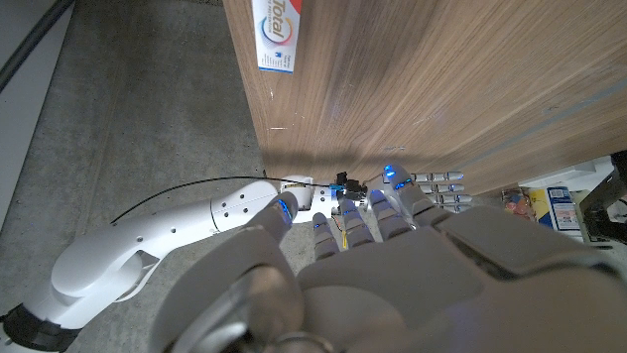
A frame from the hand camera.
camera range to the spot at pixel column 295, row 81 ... 0.27 m
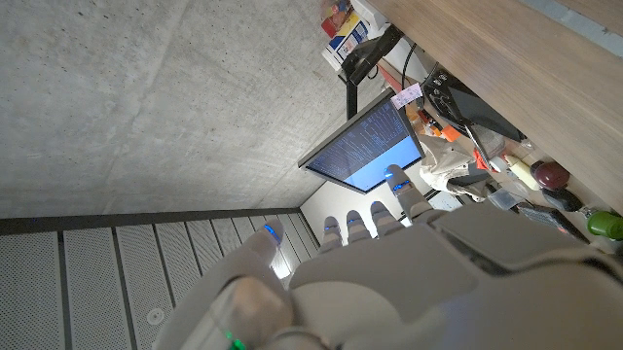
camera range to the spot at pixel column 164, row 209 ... 1.45 m
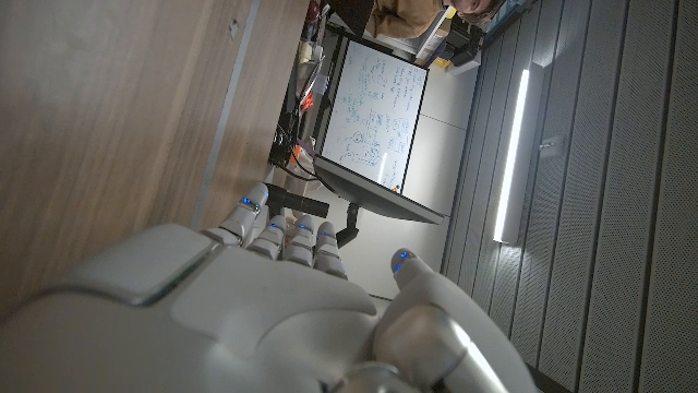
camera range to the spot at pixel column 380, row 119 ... 2.14 m
